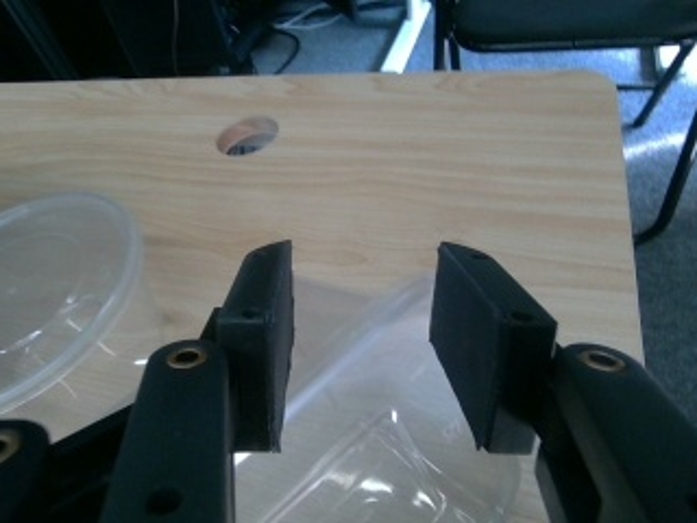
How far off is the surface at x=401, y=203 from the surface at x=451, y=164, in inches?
My estimate is 1.8 inches.

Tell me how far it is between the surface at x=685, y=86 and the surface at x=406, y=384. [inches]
My estimate is 56.8 inches.

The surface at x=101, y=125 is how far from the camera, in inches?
Looks like 16.1 inches.

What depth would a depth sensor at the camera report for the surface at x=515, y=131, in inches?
About 12.3 inches from the camera.

